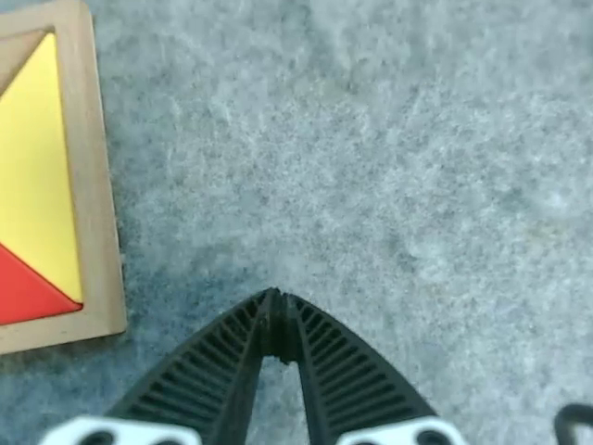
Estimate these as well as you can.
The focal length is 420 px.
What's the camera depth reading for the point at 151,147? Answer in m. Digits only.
0.148

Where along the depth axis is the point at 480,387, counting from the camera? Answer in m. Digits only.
0.127

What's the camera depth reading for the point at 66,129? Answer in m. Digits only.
0.143

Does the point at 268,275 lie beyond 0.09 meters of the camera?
Yes

